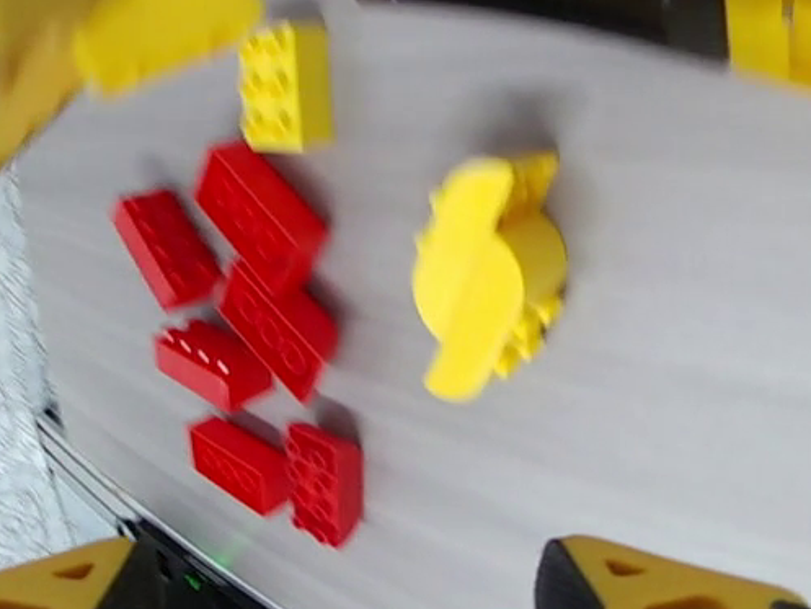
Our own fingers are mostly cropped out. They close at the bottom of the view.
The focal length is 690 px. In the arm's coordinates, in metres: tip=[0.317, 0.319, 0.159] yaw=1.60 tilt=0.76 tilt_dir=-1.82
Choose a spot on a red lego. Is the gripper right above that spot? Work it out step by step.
Red lego: at (252, 206)
Spot straight below the gripper: (690, 296)
Error right in the image ≈ -0.176 m
Error up in the image ≈ 0.005 m
Image right, in the arm's axes = (cos(yaw), sin(yaw)) = (cos(1.60), sin(1.60)) = (-0.029, 1.000)
Image up, in the arm's axes = (-sin(yaw), cos(yaw)) = (-1.000, -0.029)
Move = error right × image right + error up × image up = -0.176 × (-0.029, 1.000) + 0.005 × (-1.000, -0.029) = (0.000, -0.176) m
Target = tip + move = (0.317, 0.319) + (0.000, -0.176) = (0.317, 0.143) m
Length of the move = √(0.000² + (-0.176)²) = 0.176 m
Lined up (within 0.02 m)? 0.176 ≥ 0.02, so no
